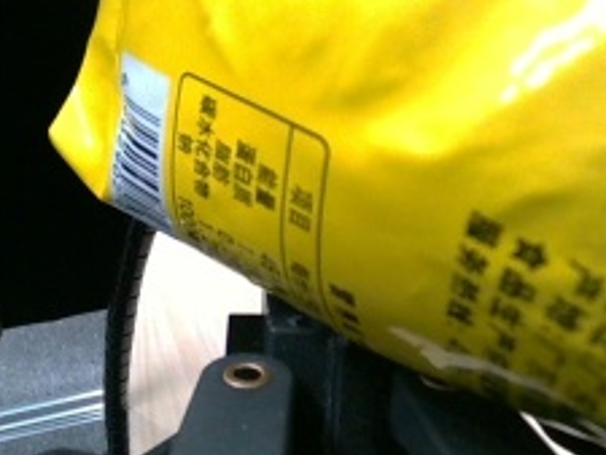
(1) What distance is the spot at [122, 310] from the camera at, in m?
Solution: 0.265
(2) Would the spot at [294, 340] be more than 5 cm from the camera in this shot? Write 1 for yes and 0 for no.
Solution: 1
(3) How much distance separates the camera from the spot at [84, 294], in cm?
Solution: 108.2
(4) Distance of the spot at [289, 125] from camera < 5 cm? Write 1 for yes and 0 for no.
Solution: 0
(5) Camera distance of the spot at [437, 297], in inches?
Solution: 2.5
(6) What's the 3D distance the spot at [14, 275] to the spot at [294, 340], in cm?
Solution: 101.4
